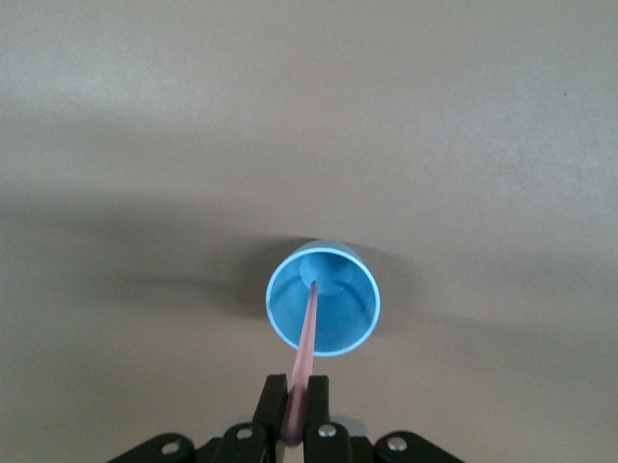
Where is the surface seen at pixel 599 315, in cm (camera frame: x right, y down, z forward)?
(27.3, 7.9, 37.9)

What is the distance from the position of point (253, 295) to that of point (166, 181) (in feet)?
0.436

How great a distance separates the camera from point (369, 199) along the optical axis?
14.92 inches

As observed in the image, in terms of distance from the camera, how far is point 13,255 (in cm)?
40.9

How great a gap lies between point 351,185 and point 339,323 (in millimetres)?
125

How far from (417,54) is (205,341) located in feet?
1.074

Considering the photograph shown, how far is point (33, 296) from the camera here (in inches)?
16.29

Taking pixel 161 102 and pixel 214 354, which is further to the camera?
pixel 214 354

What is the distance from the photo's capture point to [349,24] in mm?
360

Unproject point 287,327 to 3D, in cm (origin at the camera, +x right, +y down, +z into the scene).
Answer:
(-1.6, 7.1, 30.9)

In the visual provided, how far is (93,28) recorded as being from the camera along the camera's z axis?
0.374m

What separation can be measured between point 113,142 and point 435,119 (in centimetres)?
29.0

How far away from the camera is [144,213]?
0.395 metres

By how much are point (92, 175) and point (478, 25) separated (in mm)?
367

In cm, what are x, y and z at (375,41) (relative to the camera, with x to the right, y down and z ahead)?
(5.7, -16.3, 36.0)

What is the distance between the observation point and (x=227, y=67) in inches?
14.61

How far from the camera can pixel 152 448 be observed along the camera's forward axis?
10.8 centimetres

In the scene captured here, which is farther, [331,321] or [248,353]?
[248,353]

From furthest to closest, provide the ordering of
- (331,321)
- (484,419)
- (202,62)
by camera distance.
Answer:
1. (484,419)
2. (202,62)
3. (331,321)

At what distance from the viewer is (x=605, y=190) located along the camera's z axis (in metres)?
0.363

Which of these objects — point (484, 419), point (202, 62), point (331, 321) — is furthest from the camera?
point (484, 419)

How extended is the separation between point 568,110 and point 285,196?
260 millimetres

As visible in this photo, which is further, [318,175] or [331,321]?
[318,175]
